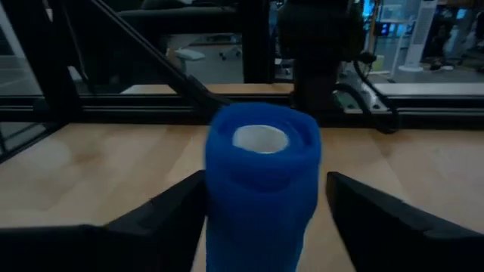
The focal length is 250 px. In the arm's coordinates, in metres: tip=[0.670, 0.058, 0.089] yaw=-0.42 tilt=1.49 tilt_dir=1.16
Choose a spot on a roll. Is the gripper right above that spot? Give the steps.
Roll: at (264, 192)
Spot straight below the gripper: (267, 178)
Offset right in the picture ≈ -0.003 m
Offset up in the picture ≈ -0.024 m
Picture right, in the arm's axes = (cos(yaw), sin(yaw)) = (cos(-0.42), sin(-0.42)) = (0.913, -0.408)
Picture up, in the arm's axes = (-sin(yaw), cos(yaw)) = (0.408, 0.913)
Move = offset right × picture right + offset up × picture up = -0.003 × (0.913, -0.408) + (-0.024) × (0.408, 0.913) = (-0.013, -0.021) m
New position = tip + move = (0.670, 0.058) + (-0.013, -0.021) = (0.657, 0.037) m
Length of the move = √((-0.013)² + (-0.021)²) = 0.025 m
Lined up (within 0.02 m)? 0.025 ≥ 0.02, so no
